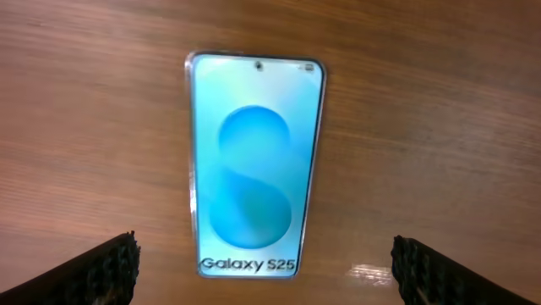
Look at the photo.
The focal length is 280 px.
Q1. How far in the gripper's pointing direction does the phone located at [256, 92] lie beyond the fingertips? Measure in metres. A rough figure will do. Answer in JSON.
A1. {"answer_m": 0.08}

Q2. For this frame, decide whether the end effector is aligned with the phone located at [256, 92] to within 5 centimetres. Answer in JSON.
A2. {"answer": true}

